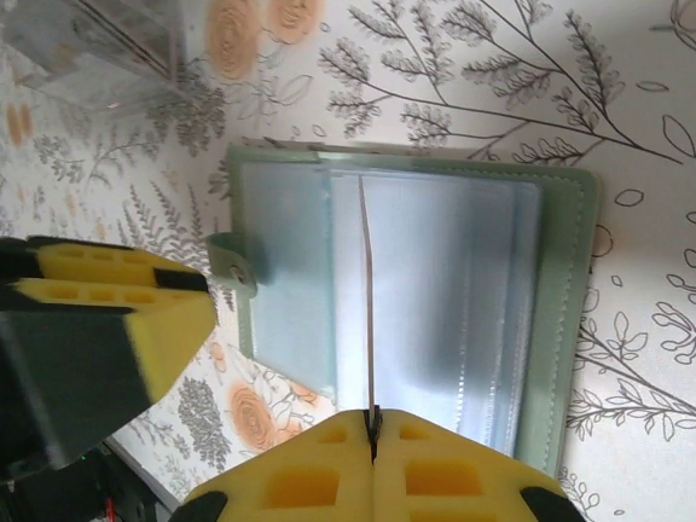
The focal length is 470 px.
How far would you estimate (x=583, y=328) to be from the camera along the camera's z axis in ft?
0.421

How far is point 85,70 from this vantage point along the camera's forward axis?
0.793ft

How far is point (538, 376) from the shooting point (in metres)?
0.133

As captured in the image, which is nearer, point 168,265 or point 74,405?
point 74,405

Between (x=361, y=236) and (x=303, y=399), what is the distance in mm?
96

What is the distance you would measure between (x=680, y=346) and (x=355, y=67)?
0.427 ft

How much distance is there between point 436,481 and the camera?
0.236ft

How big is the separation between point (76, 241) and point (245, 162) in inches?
3.05

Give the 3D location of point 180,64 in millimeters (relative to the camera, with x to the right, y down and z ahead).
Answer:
(-83, -97, 235)

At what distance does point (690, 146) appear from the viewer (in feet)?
0.339

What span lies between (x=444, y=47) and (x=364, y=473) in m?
0.122

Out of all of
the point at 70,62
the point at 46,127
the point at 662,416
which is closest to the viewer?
the point at 662,416

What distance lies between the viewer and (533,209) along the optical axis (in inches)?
4.86

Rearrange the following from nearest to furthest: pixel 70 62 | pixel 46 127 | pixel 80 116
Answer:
pixel 70 62 < pixel 80 116 < pixel 46 127

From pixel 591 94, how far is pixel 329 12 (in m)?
0.098

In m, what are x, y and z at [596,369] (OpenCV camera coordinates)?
(0.069, 0.030, 0.128)

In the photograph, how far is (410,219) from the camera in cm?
15.3

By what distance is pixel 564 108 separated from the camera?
12.0 centimetres

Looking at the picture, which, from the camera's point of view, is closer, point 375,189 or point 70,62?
point 375,189

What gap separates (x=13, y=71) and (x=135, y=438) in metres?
0.334

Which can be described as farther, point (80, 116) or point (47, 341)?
point (80, 116)

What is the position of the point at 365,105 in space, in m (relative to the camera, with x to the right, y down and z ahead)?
(0.006, -0.054, 0.165)

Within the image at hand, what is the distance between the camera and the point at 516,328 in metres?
0.134
